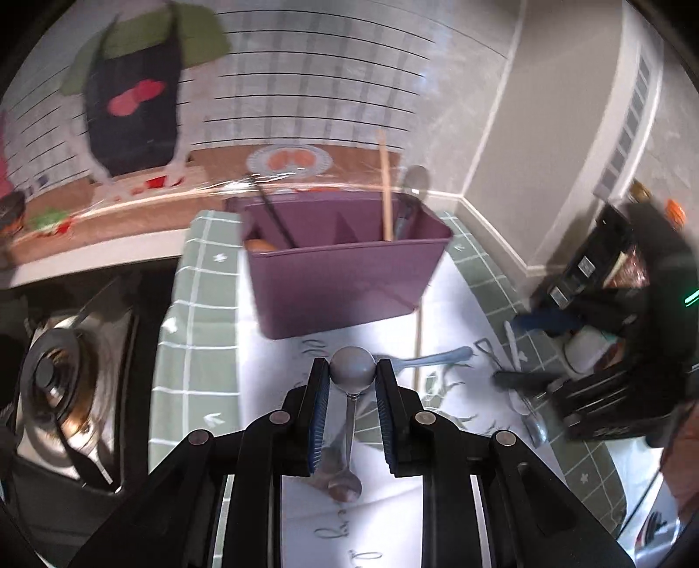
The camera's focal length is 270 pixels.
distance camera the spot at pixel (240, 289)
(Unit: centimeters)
28.1 cm
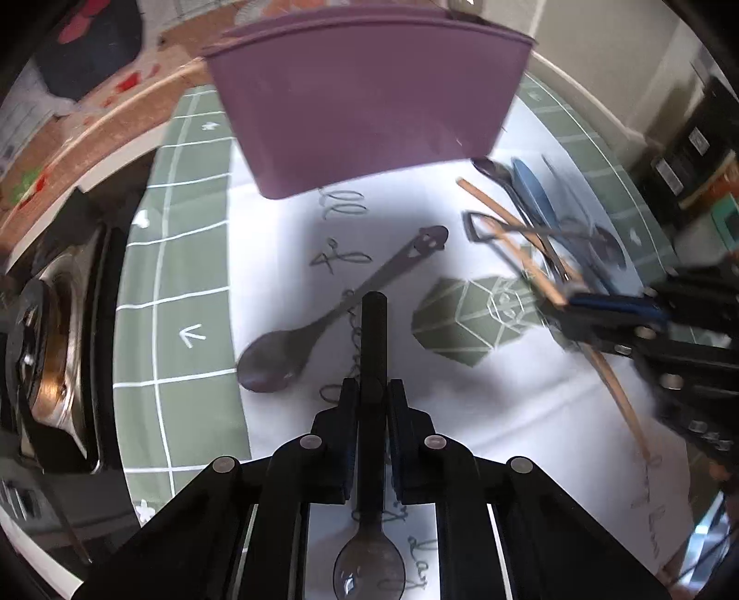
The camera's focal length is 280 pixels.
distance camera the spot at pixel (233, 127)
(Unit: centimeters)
10.8 cm
